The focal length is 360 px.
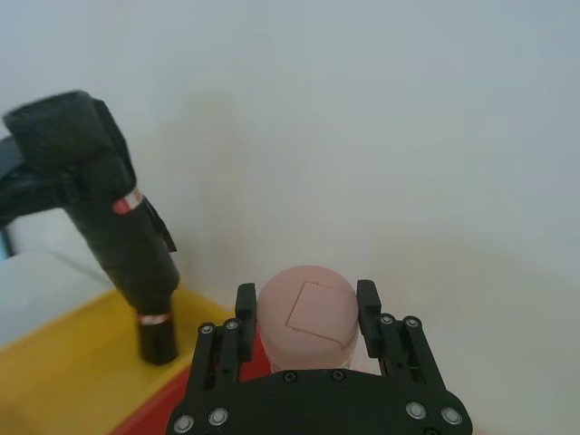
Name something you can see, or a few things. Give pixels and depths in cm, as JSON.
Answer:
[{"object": "jar", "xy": [307, 321], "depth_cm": 16.2}]

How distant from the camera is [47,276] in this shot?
0.58 metres

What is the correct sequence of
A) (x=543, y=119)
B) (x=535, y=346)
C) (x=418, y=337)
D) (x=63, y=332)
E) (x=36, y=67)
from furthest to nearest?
(x=36, y=67)
(x=63, y=332)
(x=535, y=346)
(x=543, y=119)
(x=418, y=337)

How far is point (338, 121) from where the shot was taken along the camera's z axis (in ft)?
0.94

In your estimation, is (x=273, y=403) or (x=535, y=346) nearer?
(x=273, y=403)

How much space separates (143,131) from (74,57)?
0.475 feet

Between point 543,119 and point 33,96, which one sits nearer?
point 543,119

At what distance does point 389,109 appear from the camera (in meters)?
0.26

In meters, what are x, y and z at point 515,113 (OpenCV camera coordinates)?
(0.138, -0.064, 0.218)

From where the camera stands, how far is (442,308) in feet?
0.97

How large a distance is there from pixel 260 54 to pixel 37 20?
1.258 ft

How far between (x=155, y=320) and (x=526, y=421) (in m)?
0.37

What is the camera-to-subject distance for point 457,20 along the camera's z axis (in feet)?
0.71

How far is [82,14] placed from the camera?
16.68 inches

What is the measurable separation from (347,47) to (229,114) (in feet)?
0.46

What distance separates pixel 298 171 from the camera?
33.1cm

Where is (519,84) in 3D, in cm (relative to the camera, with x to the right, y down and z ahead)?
(13.7, -8.0, 21.2)

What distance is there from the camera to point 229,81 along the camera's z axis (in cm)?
33.6
